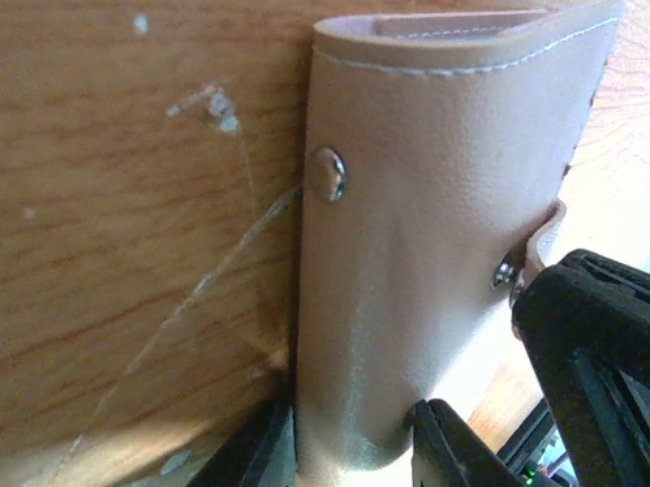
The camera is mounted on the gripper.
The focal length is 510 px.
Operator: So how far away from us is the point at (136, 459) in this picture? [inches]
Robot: From the lens, the point at (136, 459) is about 2.9 inches away.
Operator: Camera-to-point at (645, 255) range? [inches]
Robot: The range from the camera to the point at (645, 255) is 21.0 inches.
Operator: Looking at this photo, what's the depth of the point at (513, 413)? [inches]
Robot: From where the picture was taken, the point at (513, 413) is about 13.1 inches away.
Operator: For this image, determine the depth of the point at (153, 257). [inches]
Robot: The point at (153, 257) appears at a camera distance of 2.4 inches.
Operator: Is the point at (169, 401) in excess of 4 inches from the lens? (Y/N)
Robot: N
